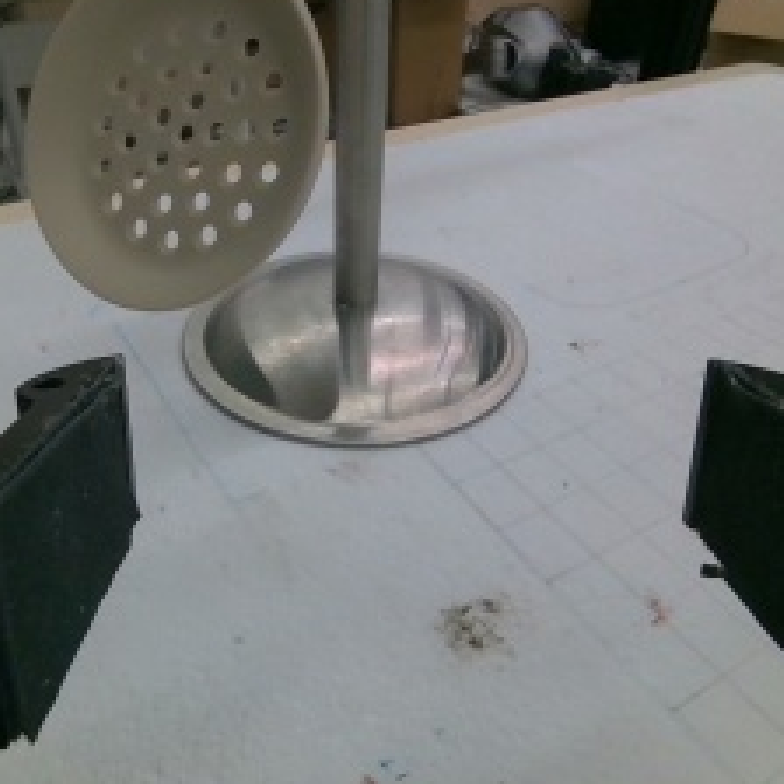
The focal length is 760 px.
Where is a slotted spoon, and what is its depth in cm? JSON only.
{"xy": [180, 124], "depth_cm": 27.5}
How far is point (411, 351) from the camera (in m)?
0.319
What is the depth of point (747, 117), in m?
0.590
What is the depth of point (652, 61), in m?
1.516
